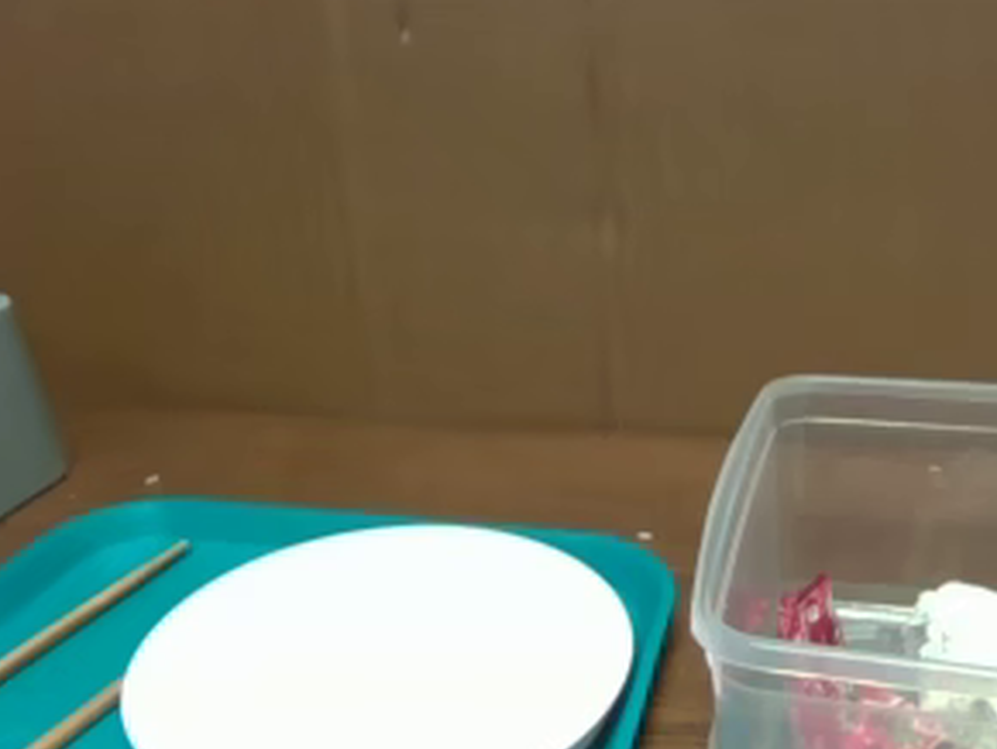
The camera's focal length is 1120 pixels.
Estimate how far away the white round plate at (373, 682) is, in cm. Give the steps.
Actual size ≈ 18.0 cm
Edges: (125, 685), (623, 685)
Size in pixels = 623 − 125 = 498 px
Depth = focal length × actual size / size in pixels = 1120 × 18.0 / 498 = 40.5 cm
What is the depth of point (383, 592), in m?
0.469
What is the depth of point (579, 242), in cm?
60.6
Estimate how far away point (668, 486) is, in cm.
57.9
